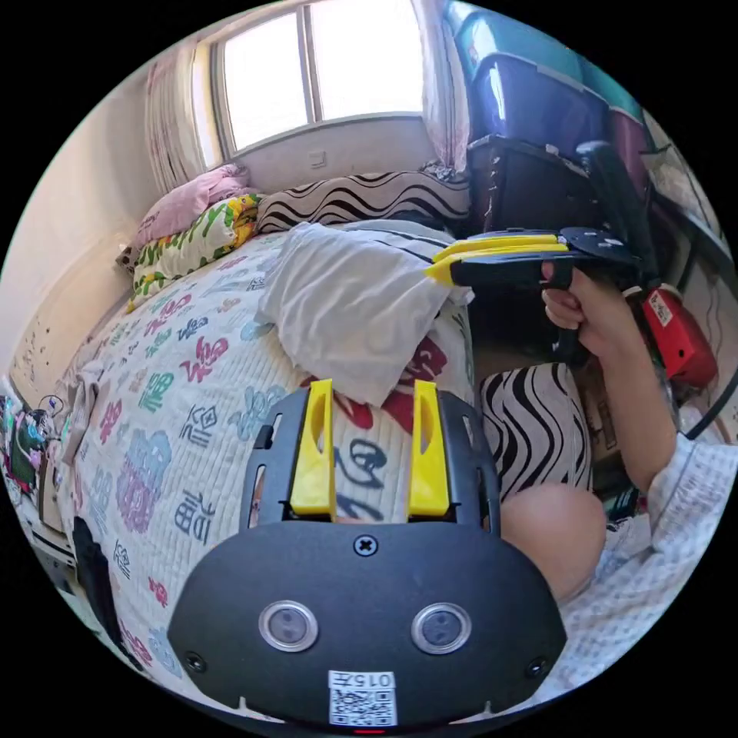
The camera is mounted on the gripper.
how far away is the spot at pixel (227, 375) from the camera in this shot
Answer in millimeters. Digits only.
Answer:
318
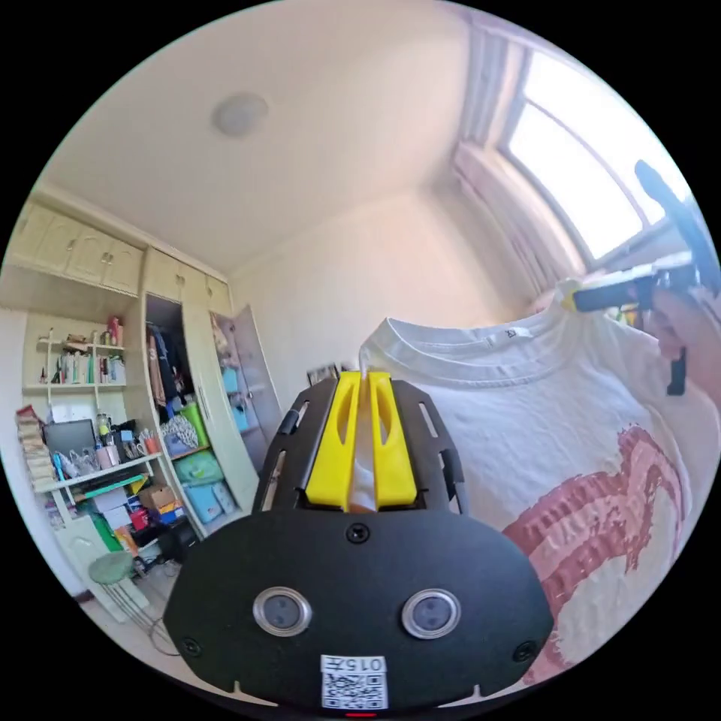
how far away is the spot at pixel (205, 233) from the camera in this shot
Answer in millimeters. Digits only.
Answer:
1734
